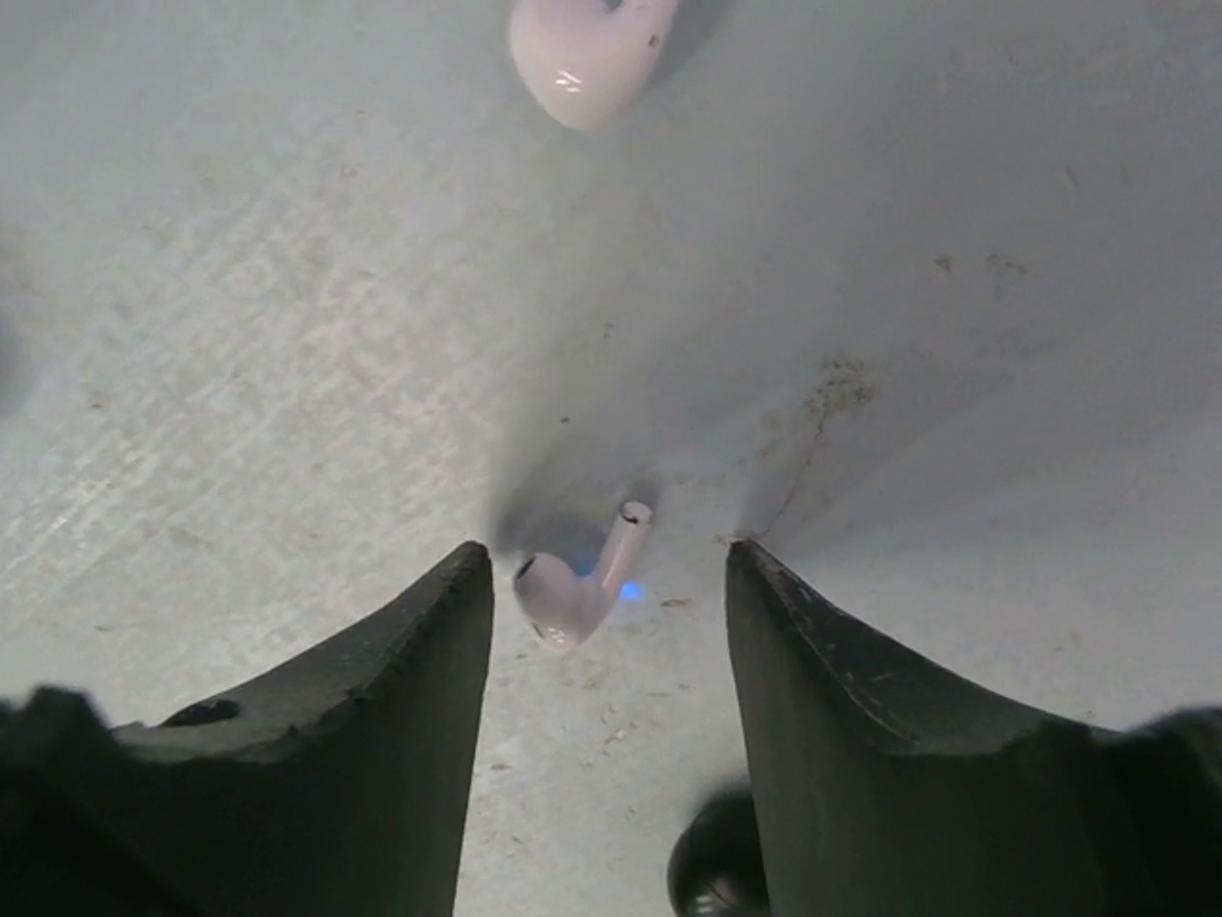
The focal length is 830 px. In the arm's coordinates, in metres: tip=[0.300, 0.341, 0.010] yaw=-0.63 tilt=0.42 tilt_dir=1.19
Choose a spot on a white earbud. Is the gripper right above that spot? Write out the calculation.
White earbud: at (583, 46)
Where the gripper would land: (606, 558)
Error right in the picture ≈ 0.000 m
Error up in the picture ≈ 0.083 m
Picture right, in the arm's axes = (cos(yaw), sin(yaw)) = (cos(-0.63), sin(-0.63)) = (0.808, -0.589)
Picture up, in the arm's axes = (-sin(yaw), cos(yaw)) = (0.589, 0.808)
Move = error right × picture right + error up × picture up = 0.000 × (0.808, -0.589) + 0.083 × (0.589, 0.808) = (0.049, 0.067) m
Goal = tip + move = (0.300, 0.341) + (0.049, 0.067) = (0.349, 0.408) m
Distance to move = √(0.049² + 0.067²) = 0.083 m
Lined up (within 0.02 m)? 0.083 ≥ 0.02, so no
